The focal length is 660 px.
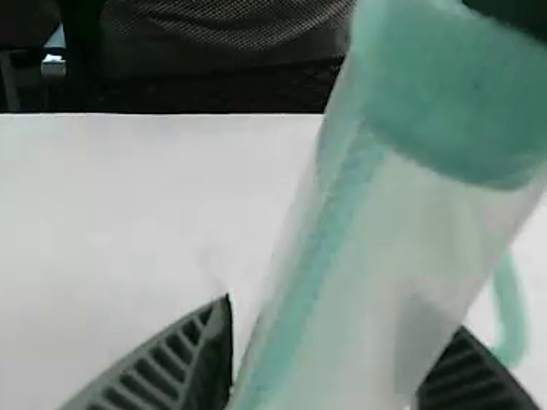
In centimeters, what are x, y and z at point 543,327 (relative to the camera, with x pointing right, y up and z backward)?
(14.3, -6.5, -35.5)

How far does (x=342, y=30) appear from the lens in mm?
756

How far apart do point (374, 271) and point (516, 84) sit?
3.1 cm

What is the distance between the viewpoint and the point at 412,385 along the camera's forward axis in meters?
0.108

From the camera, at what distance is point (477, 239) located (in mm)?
88

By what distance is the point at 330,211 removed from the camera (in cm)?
9.1

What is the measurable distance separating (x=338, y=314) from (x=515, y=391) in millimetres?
31

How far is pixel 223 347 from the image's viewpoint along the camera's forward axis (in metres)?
0.128

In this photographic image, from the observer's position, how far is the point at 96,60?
754mm

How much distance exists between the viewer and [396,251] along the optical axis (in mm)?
89

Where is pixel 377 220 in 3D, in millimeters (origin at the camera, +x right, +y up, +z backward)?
(14, -2, -88)

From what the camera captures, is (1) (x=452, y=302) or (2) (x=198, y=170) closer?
(1) (x=452, y=302)

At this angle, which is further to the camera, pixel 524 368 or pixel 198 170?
pixel 198 170

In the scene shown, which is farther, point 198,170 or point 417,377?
point 198,170

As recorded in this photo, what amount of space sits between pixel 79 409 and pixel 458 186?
6.2 centimetres

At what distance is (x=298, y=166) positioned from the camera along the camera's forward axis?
480mm

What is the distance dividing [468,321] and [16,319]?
0.769 ft
